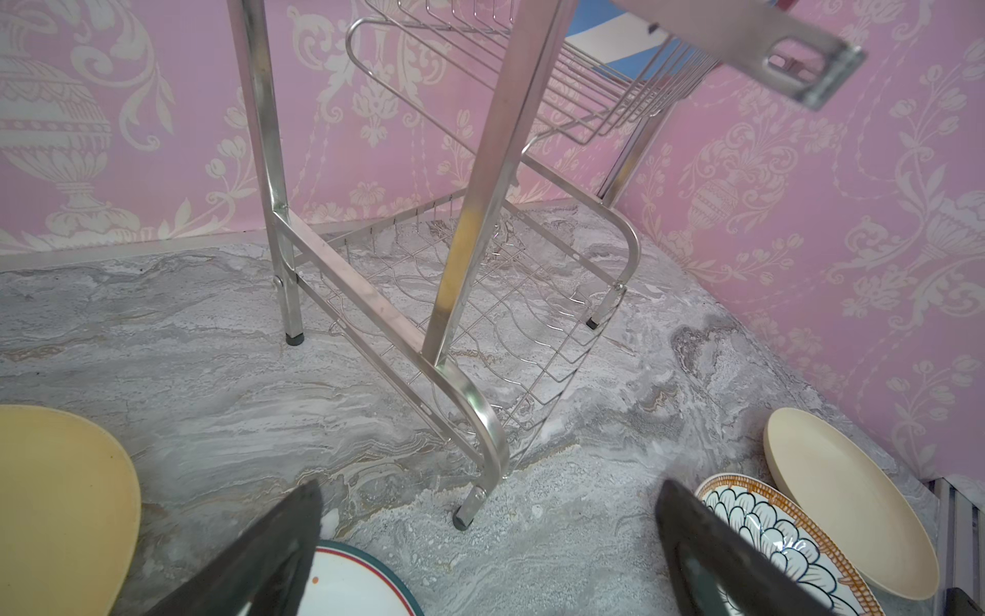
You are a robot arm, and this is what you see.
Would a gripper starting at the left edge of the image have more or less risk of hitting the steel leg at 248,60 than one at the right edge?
more
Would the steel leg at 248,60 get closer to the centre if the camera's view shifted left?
yes
